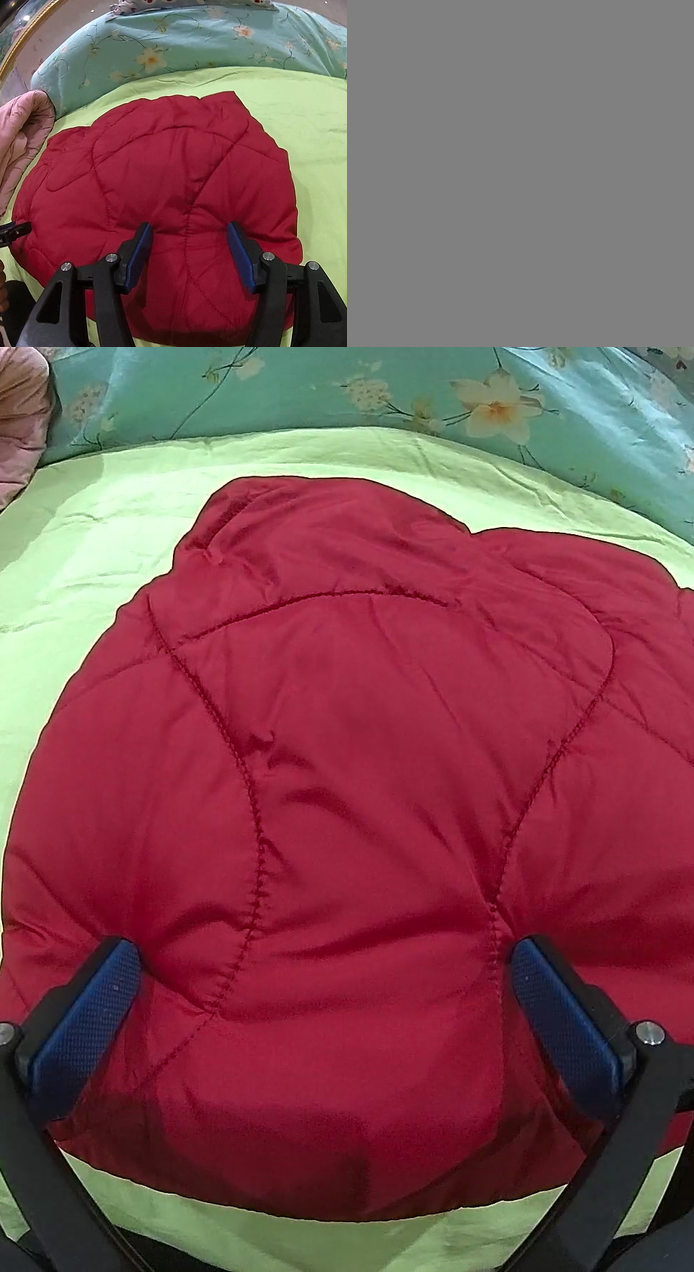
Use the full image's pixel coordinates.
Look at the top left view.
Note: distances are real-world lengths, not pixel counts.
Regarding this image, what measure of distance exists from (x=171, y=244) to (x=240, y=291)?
0.06 meters

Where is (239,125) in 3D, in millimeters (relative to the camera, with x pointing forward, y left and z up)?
(152, -66, 49)

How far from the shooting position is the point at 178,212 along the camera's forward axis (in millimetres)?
115

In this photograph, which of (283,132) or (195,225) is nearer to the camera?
(195,225)

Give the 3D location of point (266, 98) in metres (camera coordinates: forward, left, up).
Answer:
(0.325, -0.220, 0.189)

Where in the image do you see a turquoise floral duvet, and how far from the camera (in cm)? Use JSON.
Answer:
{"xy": [200, 45], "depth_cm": 42.1}

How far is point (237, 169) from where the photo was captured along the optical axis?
0.389 feet

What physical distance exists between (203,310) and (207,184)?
86 millimetres

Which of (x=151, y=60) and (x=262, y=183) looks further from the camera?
(x=151, y=60)

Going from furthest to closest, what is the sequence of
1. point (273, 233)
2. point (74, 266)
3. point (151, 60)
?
point (151, 60)
point (273, 233)
point (74, 266)

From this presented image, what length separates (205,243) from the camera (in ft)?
0.34

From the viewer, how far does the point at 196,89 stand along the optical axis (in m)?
0.46

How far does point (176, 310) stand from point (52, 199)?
0.17 metres

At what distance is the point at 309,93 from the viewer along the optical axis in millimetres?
304

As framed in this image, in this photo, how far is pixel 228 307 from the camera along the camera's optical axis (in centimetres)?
6.8

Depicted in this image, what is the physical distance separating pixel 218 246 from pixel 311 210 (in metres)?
0.12

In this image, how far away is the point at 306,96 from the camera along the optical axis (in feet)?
0.97

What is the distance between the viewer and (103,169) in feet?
0.48
